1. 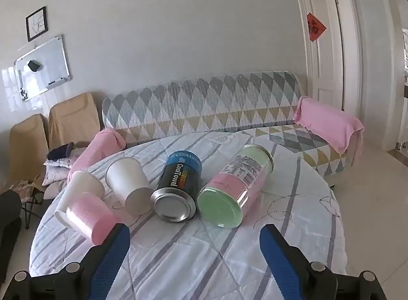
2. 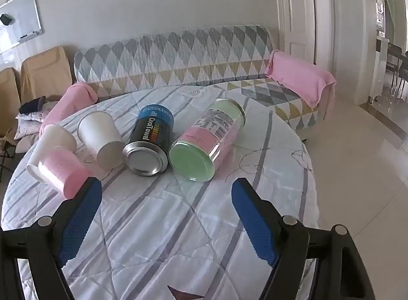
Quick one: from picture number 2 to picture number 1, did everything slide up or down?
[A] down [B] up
[A] down
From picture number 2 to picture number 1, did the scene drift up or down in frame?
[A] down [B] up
[A] down
